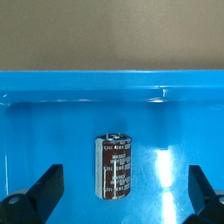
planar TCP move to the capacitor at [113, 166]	1.0 cm to the left, 0.9 cm up
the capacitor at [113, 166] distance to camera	16.3 cm
